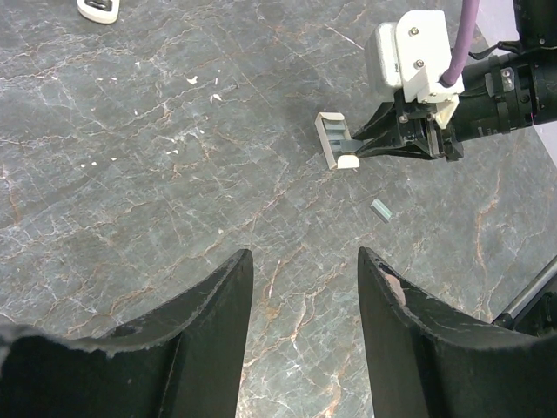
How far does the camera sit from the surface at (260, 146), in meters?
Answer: 0.354
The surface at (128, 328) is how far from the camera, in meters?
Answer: 0.078
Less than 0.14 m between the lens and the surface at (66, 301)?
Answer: No
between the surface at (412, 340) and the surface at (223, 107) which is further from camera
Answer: surface at (223, 107)
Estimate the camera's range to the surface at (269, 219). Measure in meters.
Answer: 0.332
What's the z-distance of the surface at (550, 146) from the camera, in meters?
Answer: 0.648
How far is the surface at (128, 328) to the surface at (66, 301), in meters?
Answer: 0.200
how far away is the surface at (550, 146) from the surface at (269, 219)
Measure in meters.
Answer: 0.610
